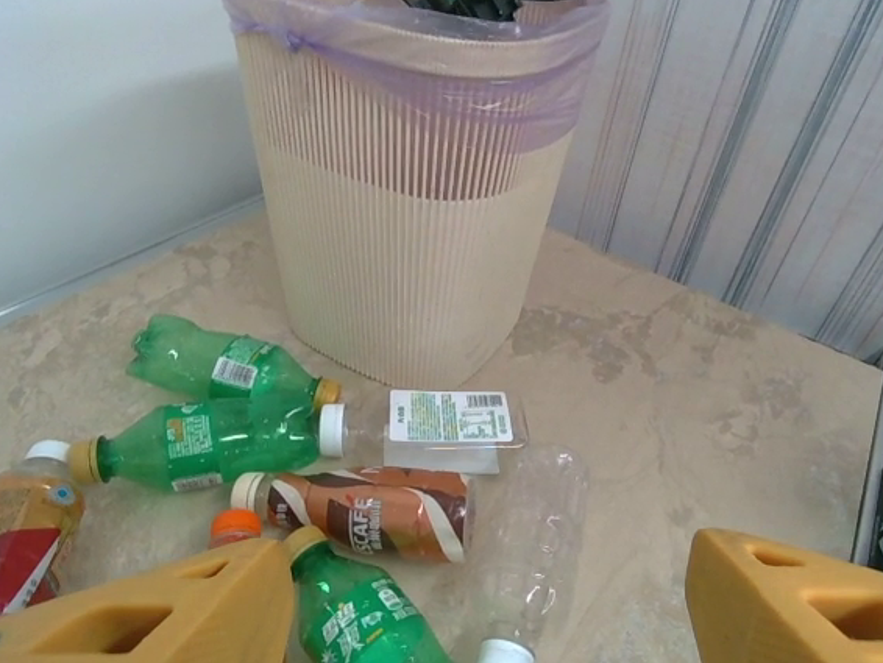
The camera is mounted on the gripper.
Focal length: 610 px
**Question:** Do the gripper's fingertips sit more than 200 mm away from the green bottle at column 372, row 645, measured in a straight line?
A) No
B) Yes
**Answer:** B

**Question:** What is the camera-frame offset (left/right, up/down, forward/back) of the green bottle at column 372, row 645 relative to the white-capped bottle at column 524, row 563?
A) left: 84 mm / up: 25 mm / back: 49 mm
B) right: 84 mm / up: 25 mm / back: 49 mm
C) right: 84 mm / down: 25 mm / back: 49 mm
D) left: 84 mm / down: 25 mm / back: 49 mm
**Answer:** D

